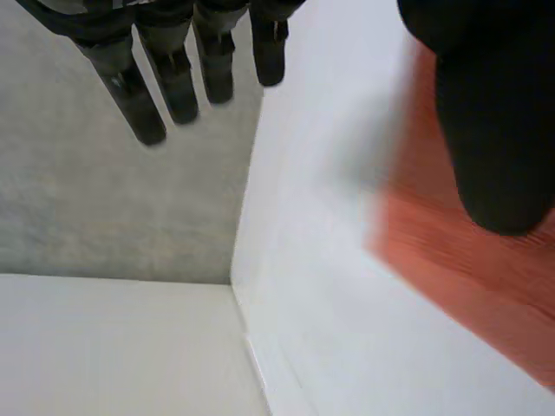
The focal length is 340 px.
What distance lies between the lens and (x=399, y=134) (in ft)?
0.693

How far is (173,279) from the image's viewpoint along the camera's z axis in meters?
0.597

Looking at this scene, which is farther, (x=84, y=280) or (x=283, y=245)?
(x=84, y=280)

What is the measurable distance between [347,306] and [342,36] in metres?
0.230

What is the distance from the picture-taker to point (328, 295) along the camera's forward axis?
10.66 inches

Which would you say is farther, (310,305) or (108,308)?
(108,308)

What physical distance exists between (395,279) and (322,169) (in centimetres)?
13.6

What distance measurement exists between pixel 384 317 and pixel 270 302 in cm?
20.9

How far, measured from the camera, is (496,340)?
0.457 feet

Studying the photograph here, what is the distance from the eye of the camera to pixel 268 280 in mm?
412

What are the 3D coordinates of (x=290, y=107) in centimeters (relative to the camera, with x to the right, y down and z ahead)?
(1.4, -12.5, 41.2)

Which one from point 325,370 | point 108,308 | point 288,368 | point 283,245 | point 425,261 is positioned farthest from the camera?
point 108,308

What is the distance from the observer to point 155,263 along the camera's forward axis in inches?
22.81

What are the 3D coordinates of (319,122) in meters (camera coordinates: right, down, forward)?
(0.039, -0.084, 0.323)

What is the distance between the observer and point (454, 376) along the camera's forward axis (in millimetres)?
156

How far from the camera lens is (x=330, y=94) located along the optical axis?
308 mm

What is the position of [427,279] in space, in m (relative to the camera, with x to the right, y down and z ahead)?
(0.078, 0.036, 0.177)

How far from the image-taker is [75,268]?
1.777 feet

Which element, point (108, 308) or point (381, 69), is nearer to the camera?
point (381, 69)

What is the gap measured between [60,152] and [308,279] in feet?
1.355

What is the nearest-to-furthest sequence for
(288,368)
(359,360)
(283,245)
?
(359,360) < (288,368) < (283,245)

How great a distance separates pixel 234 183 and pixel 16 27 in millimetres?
353

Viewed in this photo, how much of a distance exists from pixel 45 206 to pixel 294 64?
1.358ft
